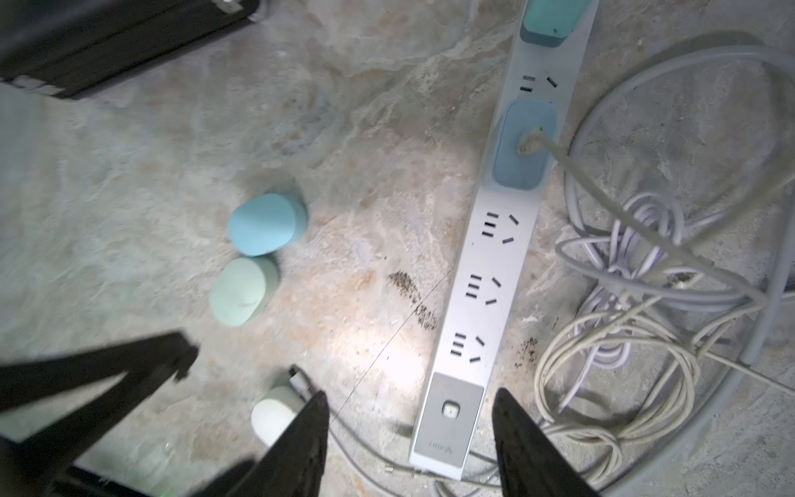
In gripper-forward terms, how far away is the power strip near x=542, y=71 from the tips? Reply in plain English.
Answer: Projected onto the approach axis, the distance from the fingertips to the power strip comes to 142 mm.
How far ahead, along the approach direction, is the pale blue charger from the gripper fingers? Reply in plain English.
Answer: The forward distance from the fingertips along the approach axis to the pale blue charger is 138 mm.
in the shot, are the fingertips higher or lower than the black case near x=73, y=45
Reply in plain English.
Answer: The fingertips are lower in the shot.
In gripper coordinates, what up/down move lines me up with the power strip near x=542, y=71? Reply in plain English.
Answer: The up/down move of the end effector in its own frame that lines it up with the power strip near x=542, y=71 is 101 mm up.
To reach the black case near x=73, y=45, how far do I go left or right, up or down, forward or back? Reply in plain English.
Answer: In the tool frame, the black case is offset from the fingertips by 240 mm left, 118 mm up and 174 mm forward.
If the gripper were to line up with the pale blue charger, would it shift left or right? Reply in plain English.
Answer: From the hand's current position, the pale blue charger is to the left.
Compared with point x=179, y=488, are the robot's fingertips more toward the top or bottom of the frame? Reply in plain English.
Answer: The robot's fingertips are closer to the top edge than point x=179, y=488.
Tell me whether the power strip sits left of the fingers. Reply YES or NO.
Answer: NO.
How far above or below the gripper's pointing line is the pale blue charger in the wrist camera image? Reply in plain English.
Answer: In the eye-in-hand camera, the up/down gap between the gripper's aim and the pale blue charger is 7 mm up.
